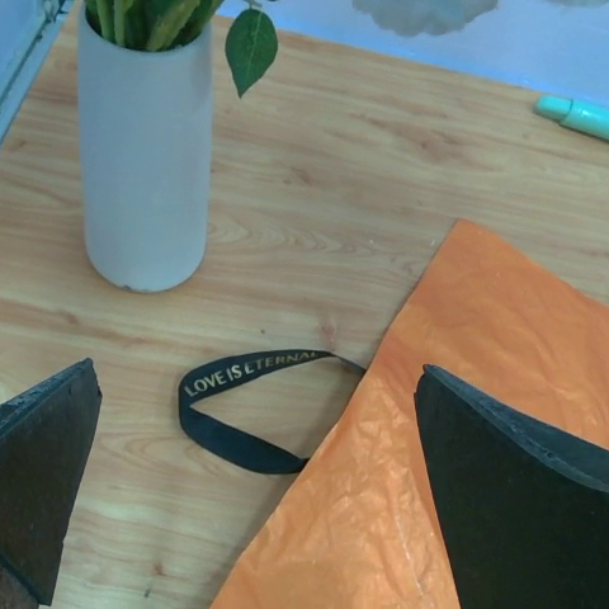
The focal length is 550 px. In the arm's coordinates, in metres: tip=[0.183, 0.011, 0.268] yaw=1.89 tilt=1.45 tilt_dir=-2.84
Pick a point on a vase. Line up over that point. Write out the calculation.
Vase: pixel (146, 102)
Where the gripper would land: (197, 538)
Offset right in the image ~ -0.053 m
Offset up in the image ~ 0.196 m
Image right, in the arm's axes = (cos(yaw), sin(yaw)) = (cos(1.89), sin(1.89)) = (-0.314, 0.949)
Image up, in the arm's axes = (-sin(yaw), cos(yaw)) = (-0.949, -0.314)
Move = offset right * image right + offset up * image up = -0.053 * (-0.314, 0.949) + 0.196 * (-0.949, -0.314) = (-0.169, -0.112) m
New position = tip + move = (0.183, 0.011) + (-0.169, -0.112) = (0.014, -0.101) m
Distance to move = sqrt((-0.169)**2 + (-0.112)**2) = 0.203 m
Lined up before the move (within 0.02 m)? 0.203 >= 0.02, so no
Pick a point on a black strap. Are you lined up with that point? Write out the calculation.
Black strap: pixel (231, 371)
Where the gripper would land: (197, 538)
Offset right in the image ~ 0.018 m
Offset up in the image ~ 0.121 m
Image right, in the arm's axes = (cos(yaw), sin(yaw)) = (cos(1.89), sin(1.89)) = (-0.314, 0.949)
Image up, in the arm's axes = (-sin(yaw), cos(yaw)) = (-0.949, -0.314)
Move = offset right * image right + offset up * image up = 0.018 * (-0.314, 0.949) + 0.121 * (-0.949, -0.314) = (-0.120, -0.021) m
New position = tip + move = (0.183, 0.011) + (-0.120, -0.021) = (0.063, -0.010) m
Distance to move = sqrt((-0.120)**2 + (-0.021)**2) = 0.122 m
Lined up (within 0.02 m)? 0.122 >= 0.02, so no
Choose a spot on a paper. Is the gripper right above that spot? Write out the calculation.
Paper: pixel (492, 322)
Where the gripper would land: (197, 538)
Offset right in the image ~ 0.259 m
Offset up in the image ~ 0.193 m
Image right, in the arm's axes = (cos(yaw), sin(yaw)) = (cos(1.89), sin(1.89)) = (-0.314, 0.949)
Image up, in the arm's axes = (-sin(yaw), cos(yaw)) = (-0.949, -0.314)
Move = offset right * image right + offset up * image up = 0.259 * (-0.314, 0.949) + 0.193 * (-0.949, -0.314) = (-0.264, 0.185) m
New position = tip + move = (0.183, 0.011) + (-0.264, 0.185) = (-0.081, 0.196) m
Distance to move = sqrt((-0.264)**2 + 0.185**2) = 0.322 m
Lined up (within 0.02 m)? 0.322 >= 0.02, so no
